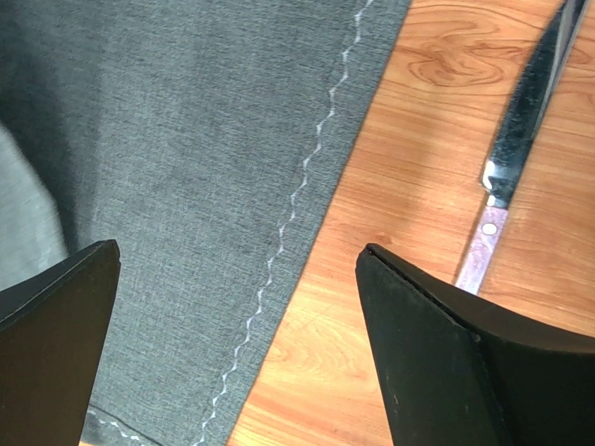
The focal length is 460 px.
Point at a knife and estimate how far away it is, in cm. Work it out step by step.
Pixel: (533, 85)
Edge pixels: (503, 116), (538, 129)
Size in pixels = √((538 - 503)² + (129 - 116)²) = 37 px
Real size ≈ 1.8 cm
Depth = focal length × real size / size in pixels = 460 × 1.8 / 37 = 22.4 cm
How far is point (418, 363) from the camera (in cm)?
9.8
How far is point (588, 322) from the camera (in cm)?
23.9
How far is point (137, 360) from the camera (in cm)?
34.2
